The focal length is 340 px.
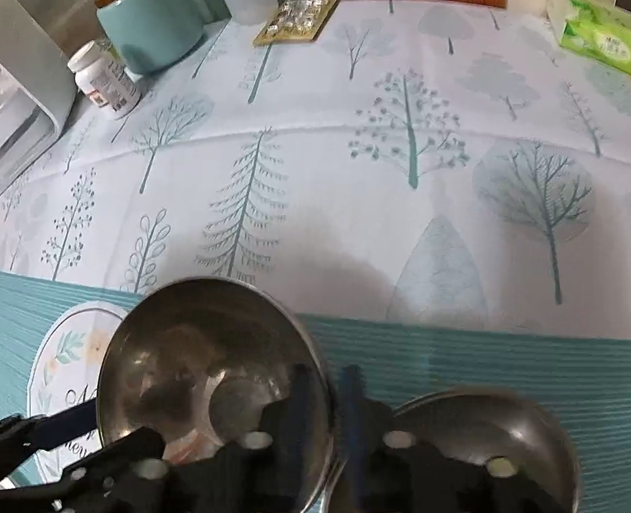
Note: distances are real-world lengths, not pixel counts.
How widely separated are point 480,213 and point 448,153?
2.02 inches

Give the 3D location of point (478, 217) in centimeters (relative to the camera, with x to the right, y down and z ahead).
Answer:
(10.2, -2.6, 19.5)

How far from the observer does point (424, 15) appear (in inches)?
11.62

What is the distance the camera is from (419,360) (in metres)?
0.17

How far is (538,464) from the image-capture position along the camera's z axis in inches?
3.71

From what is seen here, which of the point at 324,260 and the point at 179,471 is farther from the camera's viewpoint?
the point at 324,260

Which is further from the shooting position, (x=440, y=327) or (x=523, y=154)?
(x=523, y=154)

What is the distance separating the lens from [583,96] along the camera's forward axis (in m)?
0.22

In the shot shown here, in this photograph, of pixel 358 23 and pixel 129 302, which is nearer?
pixel 129 302

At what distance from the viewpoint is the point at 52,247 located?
28.0cm

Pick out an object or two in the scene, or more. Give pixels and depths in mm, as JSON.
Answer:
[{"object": "smaller steel bowl", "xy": [488, 426], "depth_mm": 106}, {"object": "teal canister", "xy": [152, 28], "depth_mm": 294}, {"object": "larger steel bowl", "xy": [208, 376], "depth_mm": 157}, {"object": "white pill bottle", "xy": [106, 84], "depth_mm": 285}, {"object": "tablecloth", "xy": [433, 183], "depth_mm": 211}, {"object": "blister pack", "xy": [296, 20], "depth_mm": 320}]

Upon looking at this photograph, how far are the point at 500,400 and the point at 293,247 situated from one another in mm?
150

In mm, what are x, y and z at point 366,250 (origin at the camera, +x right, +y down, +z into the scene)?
(31, -4, 203)

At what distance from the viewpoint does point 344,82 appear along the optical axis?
0.27 m

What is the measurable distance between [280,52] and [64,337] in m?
0.35

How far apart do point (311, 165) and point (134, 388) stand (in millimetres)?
183

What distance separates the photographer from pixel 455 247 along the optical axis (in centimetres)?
19.2

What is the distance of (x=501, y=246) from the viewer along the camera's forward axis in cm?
18.5
